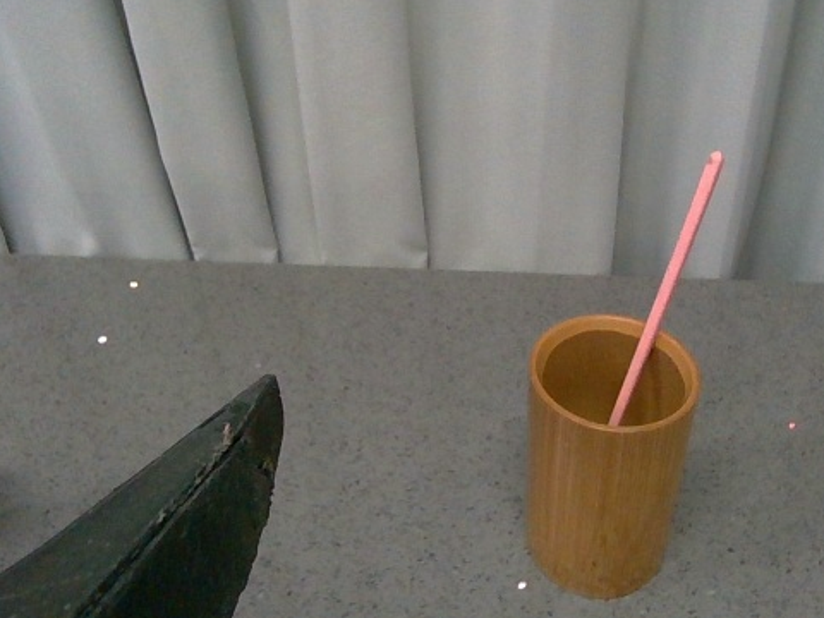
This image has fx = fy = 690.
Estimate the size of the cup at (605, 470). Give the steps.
Physical size ≈ 14.7 cm
Endpoints: (593, 595), (620, 318)
Apparent size = √((620 - 593)² + (595 - 318)²) = 278 px
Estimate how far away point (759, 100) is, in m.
0.556
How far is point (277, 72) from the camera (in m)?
0.561
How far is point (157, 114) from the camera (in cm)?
55.2
